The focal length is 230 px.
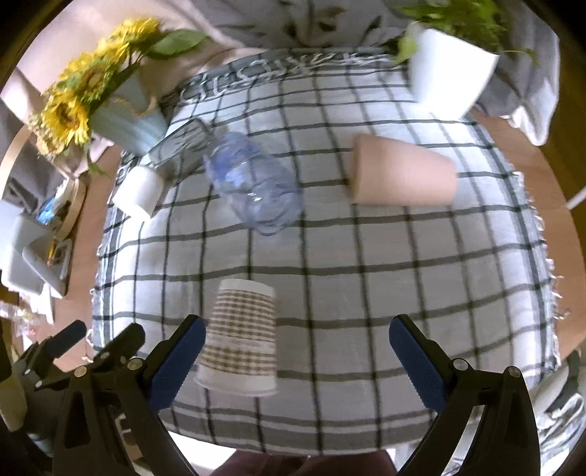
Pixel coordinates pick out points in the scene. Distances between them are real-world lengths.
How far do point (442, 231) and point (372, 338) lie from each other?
142 millimetres

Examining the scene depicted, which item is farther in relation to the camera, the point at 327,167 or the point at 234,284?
the point at 327,167

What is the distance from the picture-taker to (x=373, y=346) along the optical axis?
19.5 cm

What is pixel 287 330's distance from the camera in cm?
21.4

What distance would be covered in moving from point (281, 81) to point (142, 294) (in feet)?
1.43

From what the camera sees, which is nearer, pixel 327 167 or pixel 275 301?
pixel 275 301

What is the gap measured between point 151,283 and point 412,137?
1.359 feet

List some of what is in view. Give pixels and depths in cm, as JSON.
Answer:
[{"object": "striped paper cup", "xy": [240, 333], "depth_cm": 16.4}]

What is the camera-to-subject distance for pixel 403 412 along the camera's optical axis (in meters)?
0.17

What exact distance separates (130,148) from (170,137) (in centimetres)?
15.7

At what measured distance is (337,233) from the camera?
0.775ft

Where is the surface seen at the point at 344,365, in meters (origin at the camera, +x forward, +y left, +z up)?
(0.194, -0.047, -0.109)

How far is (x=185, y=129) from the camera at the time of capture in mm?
268

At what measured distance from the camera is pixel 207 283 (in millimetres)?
243

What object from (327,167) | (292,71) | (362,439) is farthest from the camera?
(292,71)

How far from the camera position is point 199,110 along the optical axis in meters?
0.36

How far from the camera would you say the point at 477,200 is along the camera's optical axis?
216 mm

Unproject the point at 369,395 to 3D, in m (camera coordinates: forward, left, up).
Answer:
(0.179, -0.072, -0.141)
